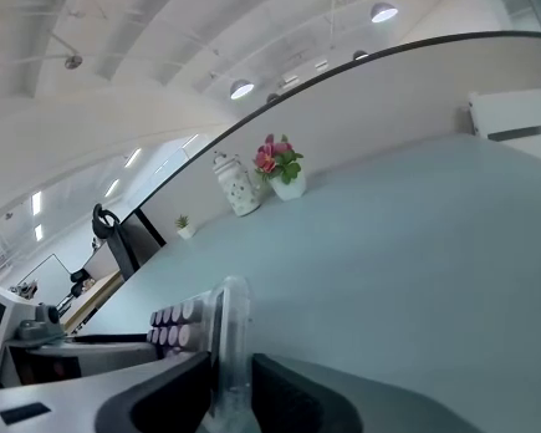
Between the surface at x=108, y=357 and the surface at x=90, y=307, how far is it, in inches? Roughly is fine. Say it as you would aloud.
Fifty-two inches.

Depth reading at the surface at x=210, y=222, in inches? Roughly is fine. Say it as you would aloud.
Twenty-seven inches.

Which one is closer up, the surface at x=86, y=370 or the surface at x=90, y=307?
The surface at x=86, y=370.

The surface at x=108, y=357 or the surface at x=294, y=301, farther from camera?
The surface at x=294, y=301.

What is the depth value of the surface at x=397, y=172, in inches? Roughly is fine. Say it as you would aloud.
Fourteen inches.

